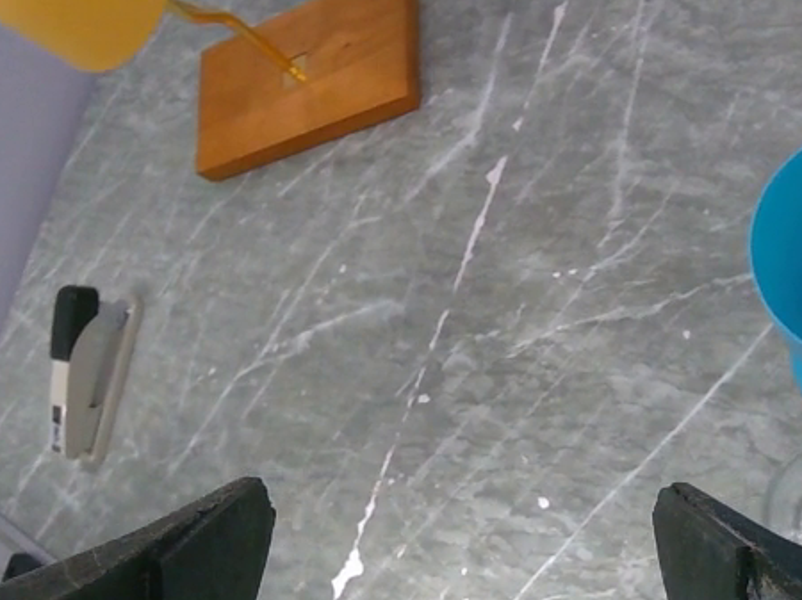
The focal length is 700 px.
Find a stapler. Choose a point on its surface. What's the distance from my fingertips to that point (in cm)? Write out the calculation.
Where the fingertips would meet: pixel (474, 485), depth ≈ 14.9 cm
Stapler: pixel (93, 332), depth ≈ 59.2 cm
Ahead = object depth - fingertip depth = 59.2 - 14.9 = 44.3 cm
Right of the fingertips ≈ -33.4 cm
Down from the fingertips ≈ -8.0 cm
Distance = √(ahead² + right² + down²) = √(44.3² + (-33.4)² + (-8.0)²) = 56.1 cm
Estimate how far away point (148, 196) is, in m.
0.645
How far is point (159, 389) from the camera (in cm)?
59.6
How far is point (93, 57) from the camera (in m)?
0.340
